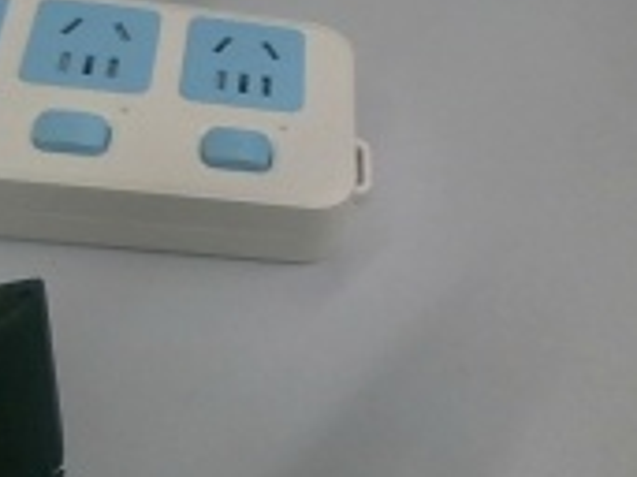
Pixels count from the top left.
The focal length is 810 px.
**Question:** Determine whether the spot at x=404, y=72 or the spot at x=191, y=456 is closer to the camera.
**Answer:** The spot at x=191, y=456

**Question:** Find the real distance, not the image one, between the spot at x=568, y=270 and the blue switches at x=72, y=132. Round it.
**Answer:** 15 cm

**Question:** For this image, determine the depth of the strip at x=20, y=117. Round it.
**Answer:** 21 cm

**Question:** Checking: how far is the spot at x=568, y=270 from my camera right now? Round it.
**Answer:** 25 cm

